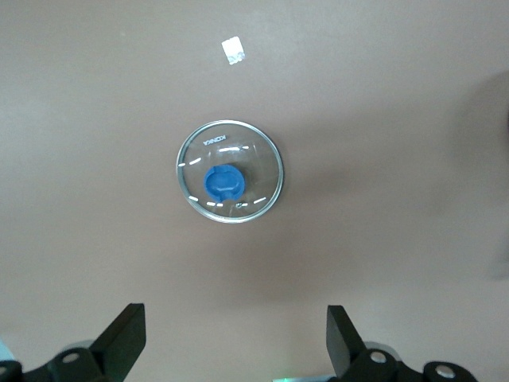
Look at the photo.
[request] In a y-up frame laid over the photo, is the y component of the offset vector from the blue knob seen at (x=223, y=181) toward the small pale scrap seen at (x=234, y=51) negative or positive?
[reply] Positive.
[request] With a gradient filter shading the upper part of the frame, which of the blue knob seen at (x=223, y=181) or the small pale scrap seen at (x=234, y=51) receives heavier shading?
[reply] The small pale scrap.
